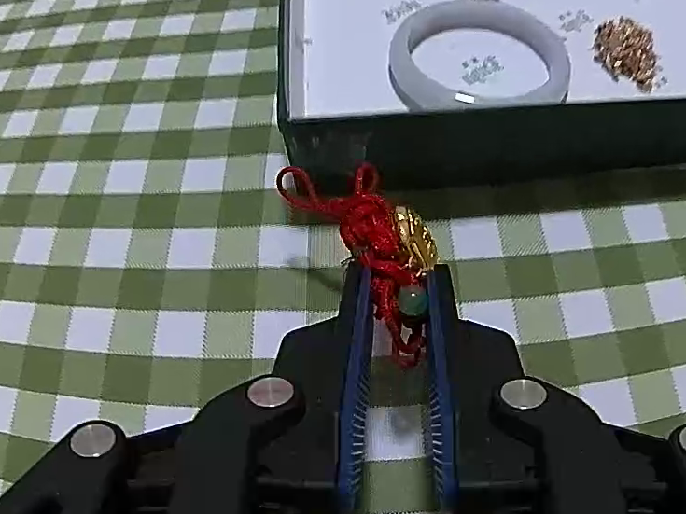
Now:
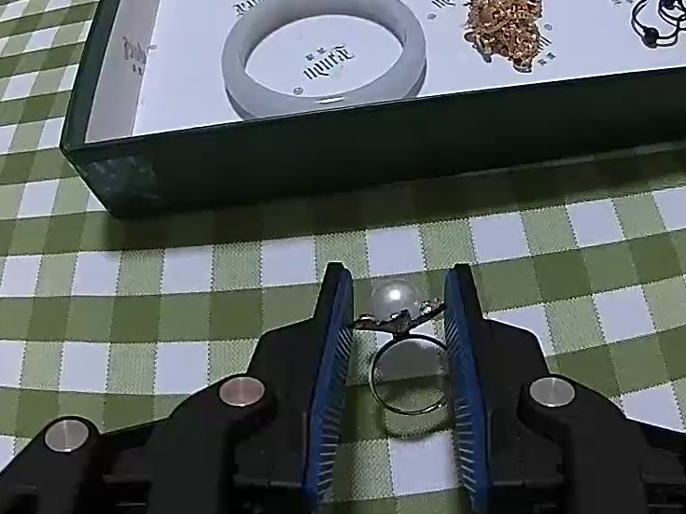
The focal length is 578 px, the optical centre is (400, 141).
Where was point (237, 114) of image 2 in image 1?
[412, 107]
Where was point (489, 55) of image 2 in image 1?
[617, 75]
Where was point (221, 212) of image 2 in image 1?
[407, 194]
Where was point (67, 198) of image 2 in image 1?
[238, 175]
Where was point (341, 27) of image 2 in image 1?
[487, 40]
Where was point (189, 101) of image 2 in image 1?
[355, 92]
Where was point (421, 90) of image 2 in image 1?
[571, 100]
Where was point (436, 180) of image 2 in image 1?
[590, 175]
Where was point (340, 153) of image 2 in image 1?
[531, 144]
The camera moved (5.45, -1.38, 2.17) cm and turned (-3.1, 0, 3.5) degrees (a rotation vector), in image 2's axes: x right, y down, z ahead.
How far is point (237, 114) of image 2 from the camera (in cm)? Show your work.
Match in image 1: (412, 107)
Lens distortion: small
With the camera's turn undone = (412, 107) rotated by (3.1, 0, -3.5) degrees = (409, 75)
Disparity in x = 409 − 237 = 172 px
Pixels from centre = 409 − 400 = 9 px
Depth = (focal length × move right − pixels from centre × move ahead) ÷ disparity = (578 × 5.45 − 9 × 2.17) ÷ 172 = (3150.1 − 19.53) ÷ 172 = 3130.57 ÷ 172 = 18.2 cm
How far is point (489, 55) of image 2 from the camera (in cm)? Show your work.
Match in image 1: (617, 75)
Lens distortion: too large to triangulate
Depth by eye ≈ 19.9 cm
